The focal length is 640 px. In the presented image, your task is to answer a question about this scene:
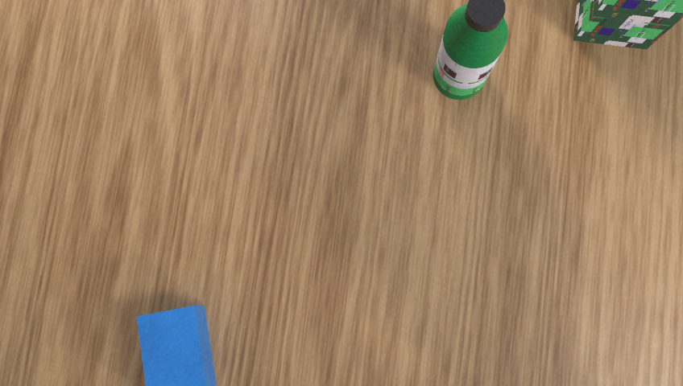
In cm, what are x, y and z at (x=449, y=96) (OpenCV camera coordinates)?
(11.0, -9.9, 65.2)

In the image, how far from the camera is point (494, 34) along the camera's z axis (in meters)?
0.53

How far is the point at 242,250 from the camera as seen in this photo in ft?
2.11

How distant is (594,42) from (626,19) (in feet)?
0.19

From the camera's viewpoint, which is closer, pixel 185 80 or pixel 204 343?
pixel 204 343

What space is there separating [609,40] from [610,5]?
0.08m

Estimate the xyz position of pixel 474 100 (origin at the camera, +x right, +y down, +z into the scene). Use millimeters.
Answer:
(137, -95, 656)

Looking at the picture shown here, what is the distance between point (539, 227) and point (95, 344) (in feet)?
1.50

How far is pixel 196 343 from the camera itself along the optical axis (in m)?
0.59

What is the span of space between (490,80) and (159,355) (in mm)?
425

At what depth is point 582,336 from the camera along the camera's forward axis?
0.62 metres

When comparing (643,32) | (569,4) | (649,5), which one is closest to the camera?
(649,5)

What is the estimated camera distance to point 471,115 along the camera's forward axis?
2.145 feet

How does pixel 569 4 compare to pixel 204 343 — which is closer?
pixel 204 343

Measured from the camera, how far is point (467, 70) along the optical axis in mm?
570

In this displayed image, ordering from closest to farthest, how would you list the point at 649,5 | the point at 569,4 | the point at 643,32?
the point at 649,5 < the point at 643,32 < the point at 569,4

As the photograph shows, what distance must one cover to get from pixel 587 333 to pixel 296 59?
1.311 feet

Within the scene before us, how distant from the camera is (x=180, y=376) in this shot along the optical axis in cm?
59.1

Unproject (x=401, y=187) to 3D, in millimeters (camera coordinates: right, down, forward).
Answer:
(61, -5, 646)

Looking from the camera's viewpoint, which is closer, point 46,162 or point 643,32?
point 643,32

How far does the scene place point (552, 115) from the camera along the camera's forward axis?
2.132 feet

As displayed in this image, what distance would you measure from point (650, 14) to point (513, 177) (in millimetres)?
192

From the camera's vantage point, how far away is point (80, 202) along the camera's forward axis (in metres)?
0.66
